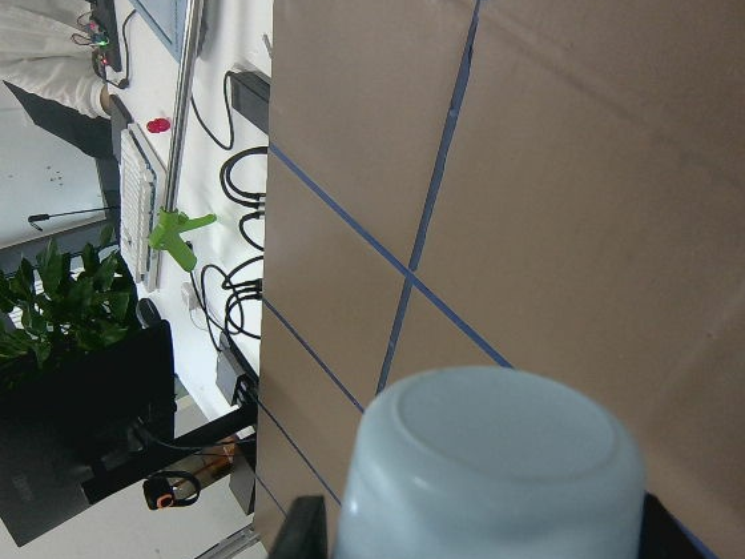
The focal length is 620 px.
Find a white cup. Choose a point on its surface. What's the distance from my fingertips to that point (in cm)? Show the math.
Where the fingertips would meet: pixel (474, 521), depth: about 16.0 cm
White cup: pixel (495, 490), depth: about 11.0 cm
Forward = object depth - fingertip depth = 11.0 - 16.0 = -5.0 cm
Right of the fingertips: about 0.0 cm
Down from the fingertips: about -2.3 cm
Total distance = sqrt(forward^2 + right^2 + down^2) = sqrt((-5.0)^2 + 0.0^2 + (-2.3)^2) = 5.5 cm
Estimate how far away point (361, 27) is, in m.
0.498
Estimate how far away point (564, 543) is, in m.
0.110
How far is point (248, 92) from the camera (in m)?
0.763
